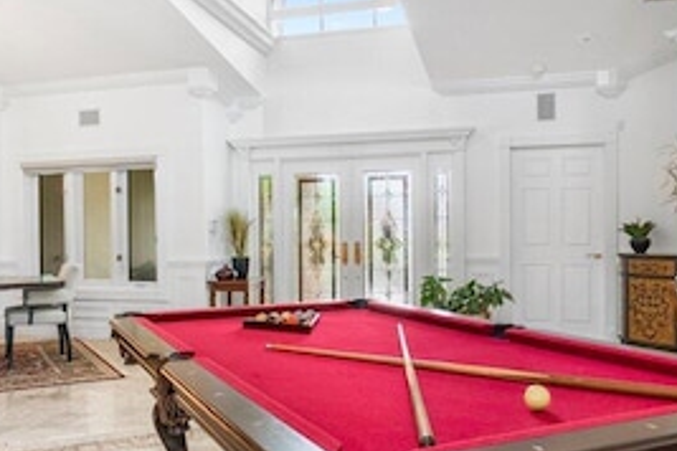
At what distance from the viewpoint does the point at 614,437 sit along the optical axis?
1150mm

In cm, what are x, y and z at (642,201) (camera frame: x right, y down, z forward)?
(309, -24, 660)

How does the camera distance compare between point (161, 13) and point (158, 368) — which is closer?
point (158, 368)

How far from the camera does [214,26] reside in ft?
22.8

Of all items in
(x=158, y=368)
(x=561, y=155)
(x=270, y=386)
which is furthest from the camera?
(x=561, y=155)

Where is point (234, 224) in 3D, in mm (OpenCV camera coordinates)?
(-1219, -11, 7689)

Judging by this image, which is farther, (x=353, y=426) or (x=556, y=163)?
(x=556, y=163)

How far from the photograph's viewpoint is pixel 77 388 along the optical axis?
4.94 meters

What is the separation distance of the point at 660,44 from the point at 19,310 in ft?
21.0

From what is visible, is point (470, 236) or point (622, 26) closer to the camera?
point (622, 26)

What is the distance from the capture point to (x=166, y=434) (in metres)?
2.93

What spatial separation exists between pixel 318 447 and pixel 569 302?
6.31m

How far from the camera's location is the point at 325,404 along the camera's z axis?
61.3 inches

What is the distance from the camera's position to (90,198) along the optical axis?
7.95 meters

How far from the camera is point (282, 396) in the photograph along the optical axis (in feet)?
5.36

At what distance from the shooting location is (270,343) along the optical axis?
7.89ft

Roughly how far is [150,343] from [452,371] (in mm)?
1082

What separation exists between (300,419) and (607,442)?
61 cm

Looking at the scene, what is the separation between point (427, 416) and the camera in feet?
4.66

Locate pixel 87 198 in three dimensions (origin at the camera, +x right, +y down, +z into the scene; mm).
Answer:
(-3038, -319, 7957)

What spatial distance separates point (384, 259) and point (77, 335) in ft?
12.2

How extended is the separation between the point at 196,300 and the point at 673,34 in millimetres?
5348

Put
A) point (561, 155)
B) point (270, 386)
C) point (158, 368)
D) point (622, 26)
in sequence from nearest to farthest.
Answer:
point (270, 386), point (158, 368), point (622, 26), point (561, 155)
